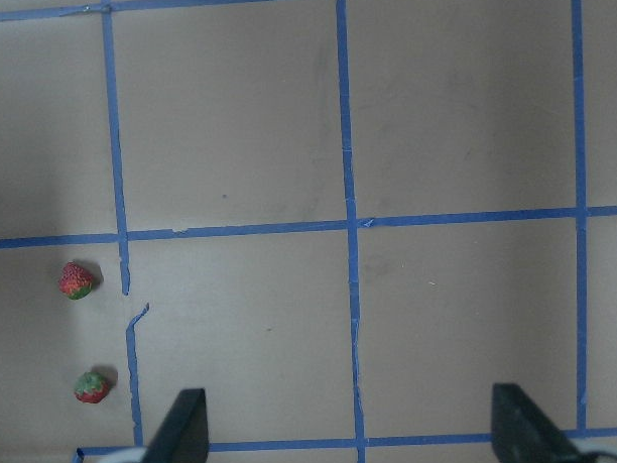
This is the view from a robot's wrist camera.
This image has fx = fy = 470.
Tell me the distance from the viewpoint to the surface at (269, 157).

48.7 centimetres

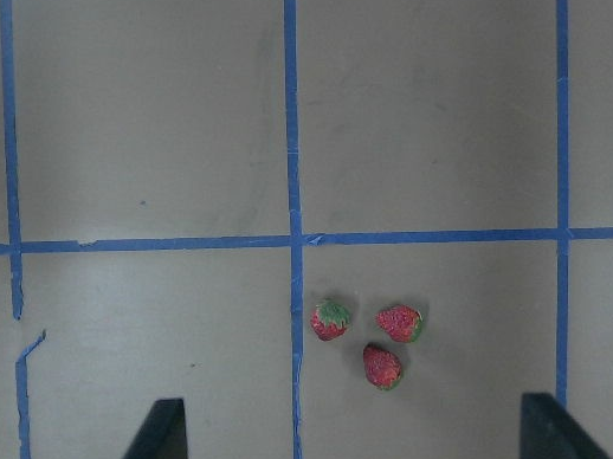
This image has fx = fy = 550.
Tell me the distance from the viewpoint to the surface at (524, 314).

49.2 centimetres

